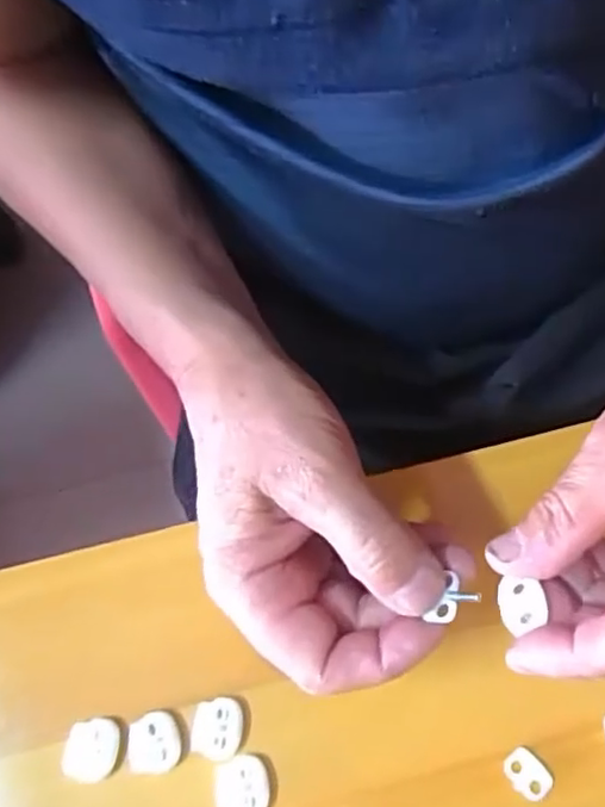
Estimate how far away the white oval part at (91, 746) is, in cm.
29.1
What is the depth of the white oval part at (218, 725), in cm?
29.4
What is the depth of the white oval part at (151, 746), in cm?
29.2
